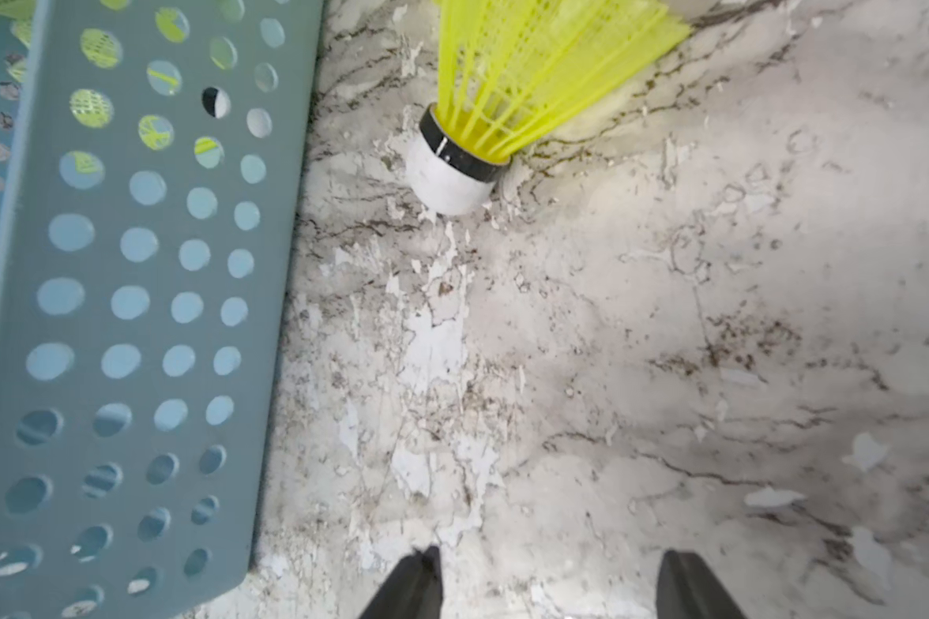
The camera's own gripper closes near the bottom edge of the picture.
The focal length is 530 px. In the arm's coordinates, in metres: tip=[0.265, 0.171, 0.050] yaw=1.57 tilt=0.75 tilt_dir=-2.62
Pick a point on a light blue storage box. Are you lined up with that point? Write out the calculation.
Light blue storage box: pixel (32, 272)
Spot straight below the gripper: (612, 529)
Gap right in the image ≈ -0.111 m
Gap up in the image ≈ 0.057 m
Image right, in the arm's axes = (cos(yaw), sin(yaw)) = (cos(1.57), sin(1.57)) = (0.001, 1.000)
Image up, in the arm's axes = (-sin(yaw), cos(yaw)) = (-1.000, 0.001)
Move = gap right · image right + gap up · image up = -0.111 · (0.001, 1.000) + 0.057 · (-1.000, 0.001) = (-0.057, -0.111) m
Goal = tip + move = (0.265, 0.171) + (-0.057, -0.111) = (0.208, 0.060) m
Distance to move = √((-0.057)² + (-0.111)²) = 0.125 m
Lined up (within 0.02 m)? 0.125 ≥ 0.02, so no
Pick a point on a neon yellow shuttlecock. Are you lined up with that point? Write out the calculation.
Neon yellow shuttlecock: pixel (548, 31)
Spot straight below the gripper: (612, 529)
Gap right in the image ≈ 0.002 m
Gap up in the image ≈ 0.103 m
Image right, in the arm's axes = (cos(yaw), sin(yaw)) = (cos(1.57), sin(1.57)) = (0.001, 1.000)
Image up, in the arm's axes = (-sin(yaw), cos(yaw)) = (-1.000, 0.001)
Move = gap right · image right + gap up · image up = 0.002 · (0.001, 1.000) + 0.103 · (-1.000, 0.001) = (-0.103, 0.002) m
Goal = tip + move = (0.265, 0.171) + (-0.103, 0.002) = (0.162, 0.173) m
Distance to move = √((-0.103)² + 0.002²) = 0.103 m
Lined up (within 0.02 m)? 0.103 ≥ 0.02, so no
